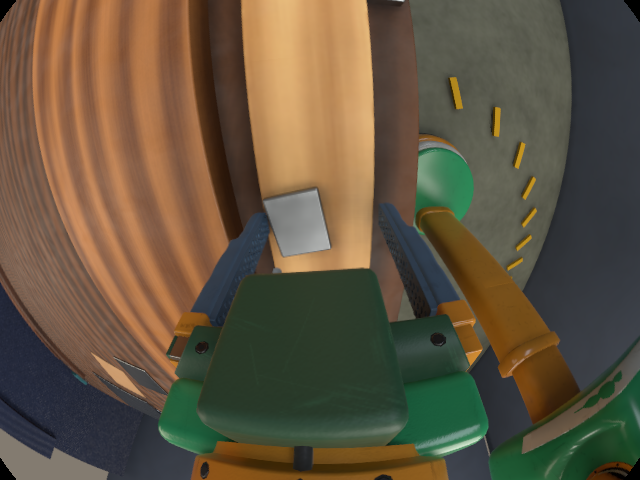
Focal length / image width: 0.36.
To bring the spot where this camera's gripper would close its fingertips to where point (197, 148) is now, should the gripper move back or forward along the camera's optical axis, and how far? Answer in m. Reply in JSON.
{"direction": "back", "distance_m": 0.034}

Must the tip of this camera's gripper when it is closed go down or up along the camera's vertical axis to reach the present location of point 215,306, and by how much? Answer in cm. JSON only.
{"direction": "down", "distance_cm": 4.4}

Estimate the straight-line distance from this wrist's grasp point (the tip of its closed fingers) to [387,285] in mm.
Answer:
118

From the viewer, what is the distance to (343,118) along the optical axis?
13.2 cm

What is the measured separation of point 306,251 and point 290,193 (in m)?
0.047

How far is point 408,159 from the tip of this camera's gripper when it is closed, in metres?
0.084

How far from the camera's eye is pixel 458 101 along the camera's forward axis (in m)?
0.729

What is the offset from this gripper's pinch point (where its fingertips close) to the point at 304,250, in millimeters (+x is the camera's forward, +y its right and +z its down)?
(8, -14, 24)

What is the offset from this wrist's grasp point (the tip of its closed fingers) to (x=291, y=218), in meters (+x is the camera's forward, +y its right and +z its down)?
(-0.006, -0.022, 0.001)

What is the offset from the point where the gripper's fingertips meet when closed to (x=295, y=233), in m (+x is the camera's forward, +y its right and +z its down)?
(0.000, -0.020, 0.011)

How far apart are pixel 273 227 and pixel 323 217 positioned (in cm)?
3.7

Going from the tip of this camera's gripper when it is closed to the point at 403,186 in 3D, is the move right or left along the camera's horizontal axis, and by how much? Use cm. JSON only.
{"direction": "right", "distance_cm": 6.8}

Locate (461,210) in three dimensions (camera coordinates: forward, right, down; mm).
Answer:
(805, 562, -117)

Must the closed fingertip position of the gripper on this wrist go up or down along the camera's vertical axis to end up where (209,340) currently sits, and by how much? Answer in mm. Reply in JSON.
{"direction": "down", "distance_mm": 46}

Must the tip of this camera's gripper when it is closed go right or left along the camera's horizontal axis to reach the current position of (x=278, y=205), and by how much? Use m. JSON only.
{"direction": "left", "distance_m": 0.030}

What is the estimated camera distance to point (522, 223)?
1.008m

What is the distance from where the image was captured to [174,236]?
6.70 inches

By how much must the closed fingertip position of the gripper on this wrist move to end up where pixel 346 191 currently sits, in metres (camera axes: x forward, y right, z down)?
(-0.011, 0.016, -0.017)

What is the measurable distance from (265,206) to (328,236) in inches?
1.97

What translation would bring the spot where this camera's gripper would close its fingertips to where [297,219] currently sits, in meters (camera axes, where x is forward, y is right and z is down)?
(-0.005, -0.018, 0.002)
